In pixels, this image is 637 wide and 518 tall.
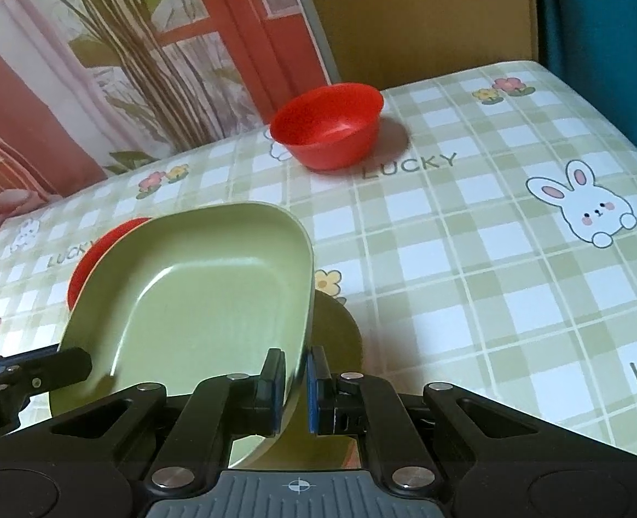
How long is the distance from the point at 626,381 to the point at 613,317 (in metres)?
0.047

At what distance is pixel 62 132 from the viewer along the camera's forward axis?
51.8 cm

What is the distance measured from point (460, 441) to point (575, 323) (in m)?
0.222

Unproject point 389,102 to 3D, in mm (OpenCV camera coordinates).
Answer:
(87, -189, 466)

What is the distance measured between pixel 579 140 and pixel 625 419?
27.2 centimetres

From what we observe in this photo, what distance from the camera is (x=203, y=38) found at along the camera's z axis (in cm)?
44.1

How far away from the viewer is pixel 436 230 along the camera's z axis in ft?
1.038

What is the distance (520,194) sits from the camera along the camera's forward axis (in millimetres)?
314

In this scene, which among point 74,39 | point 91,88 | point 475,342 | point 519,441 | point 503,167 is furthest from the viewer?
point 91,88

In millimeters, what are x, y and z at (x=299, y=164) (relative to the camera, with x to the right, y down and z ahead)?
(-20, -100, 427)

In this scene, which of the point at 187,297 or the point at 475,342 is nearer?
the point at 187,297

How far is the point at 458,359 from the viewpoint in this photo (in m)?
0.245

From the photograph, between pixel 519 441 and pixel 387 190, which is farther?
pixel 387 190

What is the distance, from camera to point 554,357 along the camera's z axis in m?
0.223

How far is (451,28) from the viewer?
45.5cm

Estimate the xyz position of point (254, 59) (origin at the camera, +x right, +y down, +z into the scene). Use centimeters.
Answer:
(-7.9, -25.4, 47.3)

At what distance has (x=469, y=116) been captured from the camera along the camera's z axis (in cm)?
40.1

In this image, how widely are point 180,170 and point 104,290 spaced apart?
1.114 ft

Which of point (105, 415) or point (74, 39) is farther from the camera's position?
point (74, 39)

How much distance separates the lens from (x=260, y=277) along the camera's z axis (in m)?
0.186

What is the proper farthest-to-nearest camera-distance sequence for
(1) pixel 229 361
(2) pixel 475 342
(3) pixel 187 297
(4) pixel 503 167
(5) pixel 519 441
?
(4) pixel 503 167
(2) pixel 475 342
(3) pixel 187 297
(1) pixel 229 361
(5) pixel 519 441

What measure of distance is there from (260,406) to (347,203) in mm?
293

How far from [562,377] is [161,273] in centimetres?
24.3
